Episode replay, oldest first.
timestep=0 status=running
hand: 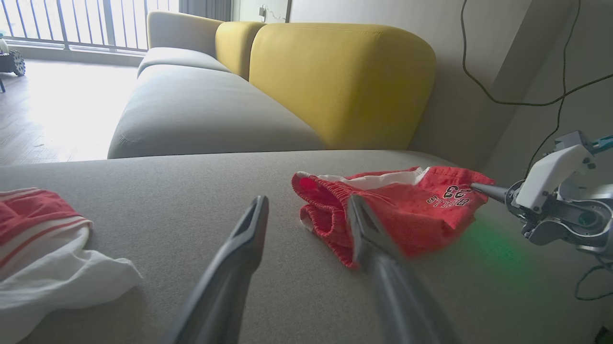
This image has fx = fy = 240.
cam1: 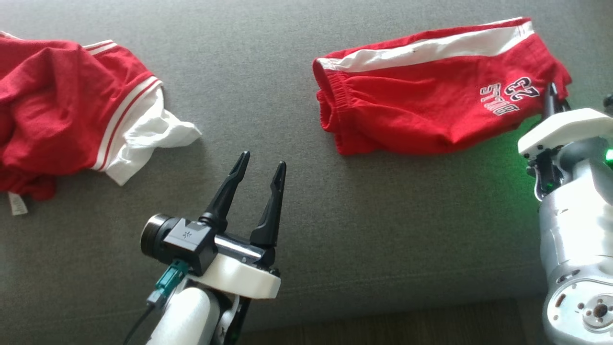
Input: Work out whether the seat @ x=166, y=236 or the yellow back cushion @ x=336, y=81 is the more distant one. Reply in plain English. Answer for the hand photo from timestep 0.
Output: Depth comparison of the seat @ x=166, y=236 and the yellow back cushion @ x=336, y=81: the farther is the yellow back cushion.
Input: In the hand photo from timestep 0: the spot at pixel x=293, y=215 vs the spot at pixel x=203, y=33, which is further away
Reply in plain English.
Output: Out of the spot at pixel x=293, y=215 and the spot at pixel x=203, y=33, the one further from the camera is the spot at pixel x=203, y=33.
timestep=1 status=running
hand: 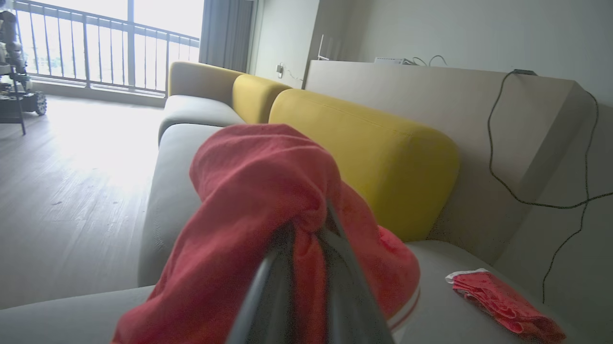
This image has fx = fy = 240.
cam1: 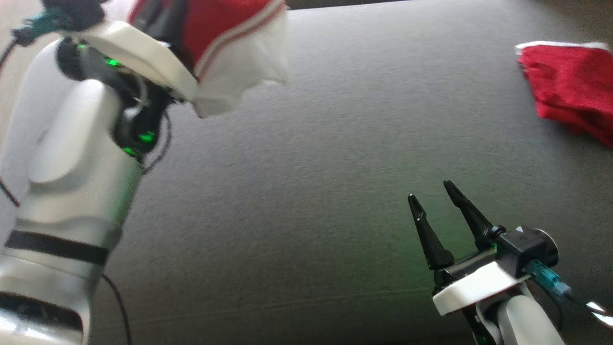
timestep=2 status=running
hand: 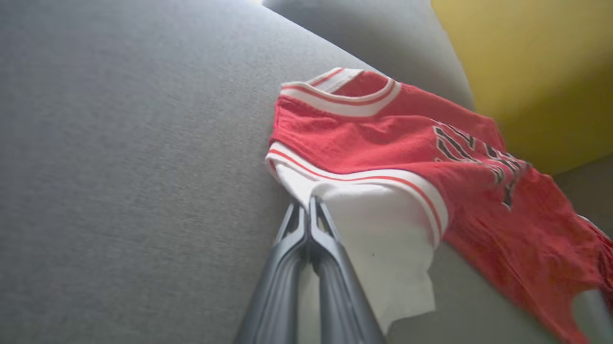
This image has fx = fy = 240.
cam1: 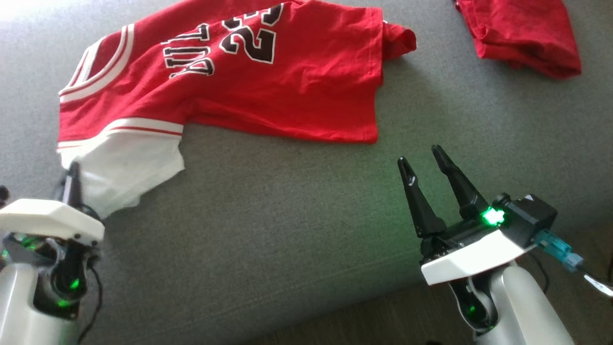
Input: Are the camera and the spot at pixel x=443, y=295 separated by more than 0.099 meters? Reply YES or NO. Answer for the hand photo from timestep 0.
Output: YES.
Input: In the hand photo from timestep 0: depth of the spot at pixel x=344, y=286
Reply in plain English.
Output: From the lens, the spot at pixel x=344, y=286 is about 0.22 meters away.
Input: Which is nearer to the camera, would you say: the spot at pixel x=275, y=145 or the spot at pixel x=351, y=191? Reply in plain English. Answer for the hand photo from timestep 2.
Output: The nearer to the camera, of the spot at pixel x=275, y=145 and the spot at pixel x=351, y=191, is the spot at pixel x=351, y=191.
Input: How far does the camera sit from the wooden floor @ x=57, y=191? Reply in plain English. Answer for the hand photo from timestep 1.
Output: The scene depth at the wooden floor @ x=57, y=191 is 1.09 meters.
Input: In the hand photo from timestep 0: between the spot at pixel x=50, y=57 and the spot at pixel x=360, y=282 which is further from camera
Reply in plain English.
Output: Between the spot at pixel x=50, y=57 and the spot at pixel x=360, y=282, the more distant from the lens is the spot at pixel x=50, y=57.
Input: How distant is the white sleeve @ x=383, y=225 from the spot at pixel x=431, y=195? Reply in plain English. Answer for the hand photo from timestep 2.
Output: The distance of the spot at pixel x=431, y=195 from the white sleeve @ x=383, y=225 is about 0.04 meters.
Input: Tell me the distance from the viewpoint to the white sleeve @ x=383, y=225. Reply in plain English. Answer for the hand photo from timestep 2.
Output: The z-distance from the camera to the white sleeve @ x=383, y=225 is 0.13 meters.
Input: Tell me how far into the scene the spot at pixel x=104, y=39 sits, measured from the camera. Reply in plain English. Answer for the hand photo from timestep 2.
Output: The depth of the spot at pixel x=104, y=39 is 0.15 meters.
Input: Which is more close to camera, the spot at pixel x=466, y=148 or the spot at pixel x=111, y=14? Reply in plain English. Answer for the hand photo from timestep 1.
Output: Between the spot at pixel x=466, y=148 and the spot at pixel x=111, y=14, the one more in the foreground is the spot at pixel x=466, y=148.
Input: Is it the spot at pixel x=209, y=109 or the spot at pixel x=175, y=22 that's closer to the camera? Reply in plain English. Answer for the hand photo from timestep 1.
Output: Between the spot at pixel x=209, y=109 and the spot at pixel x=175, y=22, the one more in the foreground is the spot at pixel x=209, y=109.
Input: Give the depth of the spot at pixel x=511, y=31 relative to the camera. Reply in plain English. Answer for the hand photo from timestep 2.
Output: The image puts the spot at pixel x=511, y=31 at a depth of 0.60 meters.
